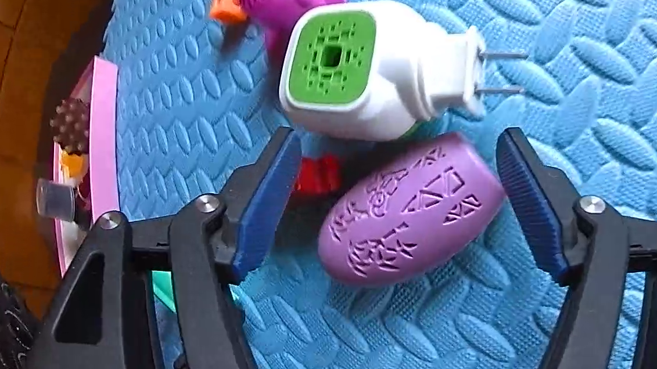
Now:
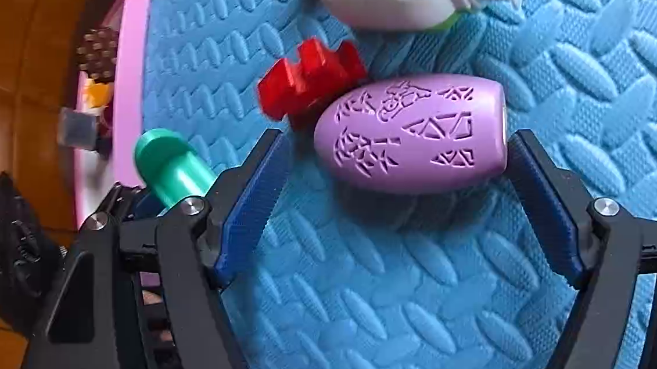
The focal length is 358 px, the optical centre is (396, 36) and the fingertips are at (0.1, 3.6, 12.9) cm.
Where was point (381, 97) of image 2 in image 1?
[365, 198]
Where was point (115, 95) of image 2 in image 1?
[91, 173]
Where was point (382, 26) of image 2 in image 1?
[347, 136]
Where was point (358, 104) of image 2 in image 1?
[348, 216]
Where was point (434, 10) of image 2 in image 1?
[395, 124]
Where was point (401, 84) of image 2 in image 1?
[375, 177]
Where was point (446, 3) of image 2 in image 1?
[406, 117]
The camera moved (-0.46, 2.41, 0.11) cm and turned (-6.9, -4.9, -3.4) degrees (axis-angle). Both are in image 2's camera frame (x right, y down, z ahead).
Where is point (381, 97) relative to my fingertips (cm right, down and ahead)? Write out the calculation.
Match in image 1: (365, 198)
Lens distortion: too large to triangulate
Depth ≈ 12.2 cm
Right of the camera = (x − centre x) × depth ÷ focal length = (381 − 396) × 12.2 ÷ 358 = -0.5 cm
Down from the camera = (y − centre y) × depth ÷ focal length = (97 − 36) × 12.2 ÷ 358 = 2.1 cm
Offset = (right, down, depth) − fingertips = (-0.5, 2.1, 12.2) − (0.1, 3.6, 12.9) = (-0.6, -1.5, -0.7) cm
Would the fingertips close on that exact spot? maybe
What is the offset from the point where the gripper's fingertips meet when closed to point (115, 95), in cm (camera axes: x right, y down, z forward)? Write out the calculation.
Match in image 1: (91, 173)
Lens distortion: too large to triangulate
Depth ≈ 23.7 cm
Right of the camera ≈ -24.5 cm
Down from the camera ≈ 5.2 cm
Offset = (right, down, depth) − fingertips = (-24.5, 5.2, 23.7) − (0.1, 3.6, 12.9) = (-24.6, 1.6, 10.8) cm
Would the fingertips close on that exact spot? no
